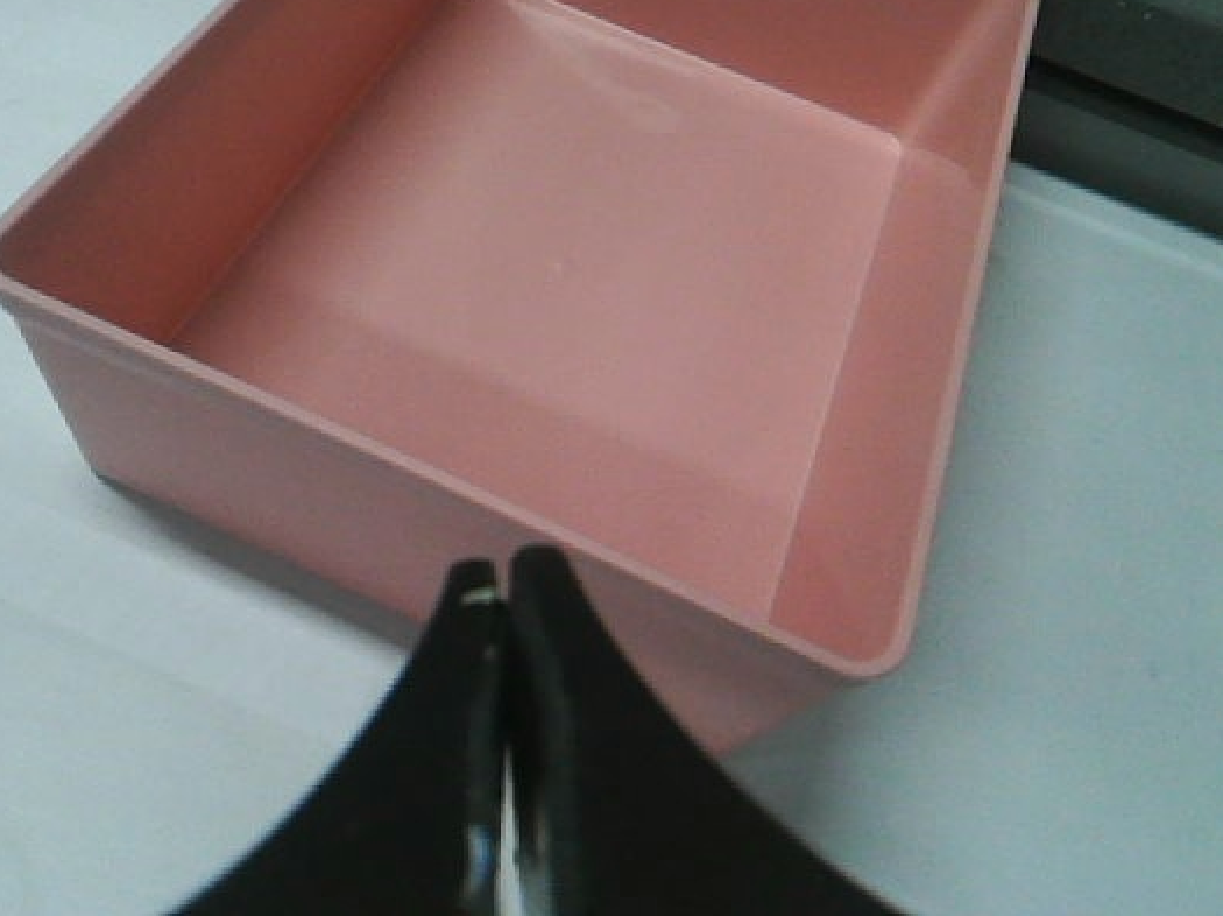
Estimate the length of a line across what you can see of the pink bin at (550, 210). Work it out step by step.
Actual span ≈ 23.6 cm
Edge pixels: (183, 46), (958, 383)
Span in the image = √((958 − 183)² + (383 − 46)²) = 845 px
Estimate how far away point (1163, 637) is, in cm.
38.7
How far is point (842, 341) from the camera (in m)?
0.439
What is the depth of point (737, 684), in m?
0.278
